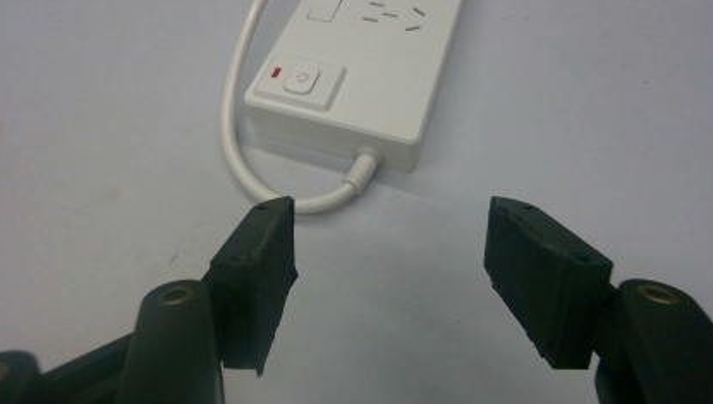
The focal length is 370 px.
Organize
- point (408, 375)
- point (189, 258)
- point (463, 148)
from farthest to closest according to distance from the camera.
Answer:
point (463, 148) > point (189, 258) > point (408, 375)

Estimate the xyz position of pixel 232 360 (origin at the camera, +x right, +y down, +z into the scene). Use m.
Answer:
(-0.023, 0.029, 0.069)

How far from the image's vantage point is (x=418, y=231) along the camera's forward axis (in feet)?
0.552

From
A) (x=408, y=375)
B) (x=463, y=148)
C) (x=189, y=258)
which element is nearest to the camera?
(x=408, y=375)

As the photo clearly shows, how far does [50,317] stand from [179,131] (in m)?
0.102

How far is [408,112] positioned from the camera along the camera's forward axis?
6.64 inches

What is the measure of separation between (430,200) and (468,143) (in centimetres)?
3.9

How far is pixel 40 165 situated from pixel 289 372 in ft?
0.548

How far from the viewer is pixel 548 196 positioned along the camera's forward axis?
17.4 centimetres

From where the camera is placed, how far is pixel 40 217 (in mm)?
177

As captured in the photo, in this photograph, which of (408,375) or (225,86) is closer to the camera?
(408,375)

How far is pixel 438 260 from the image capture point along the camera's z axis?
0.532 ft

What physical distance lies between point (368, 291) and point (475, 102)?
0.118 metres

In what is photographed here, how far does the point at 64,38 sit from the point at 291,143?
17.3 cm

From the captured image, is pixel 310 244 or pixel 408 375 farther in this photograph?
pixel 310 244

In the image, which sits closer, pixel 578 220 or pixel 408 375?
pixel 408 375

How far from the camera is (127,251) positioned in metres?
0.167

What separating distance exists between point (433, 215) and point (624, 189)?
0.092 meters

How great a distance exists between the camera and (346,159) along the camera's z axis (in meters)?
0.187

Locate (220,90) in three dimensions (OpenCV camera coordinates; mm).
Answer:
(-77, -63, 210)

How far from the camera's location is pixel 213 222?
0.173 metres

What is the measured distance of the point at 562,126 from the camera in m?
0.193

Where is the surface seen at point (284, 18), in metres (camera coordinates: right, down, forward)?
(-0.046, -0.117, 0.235)
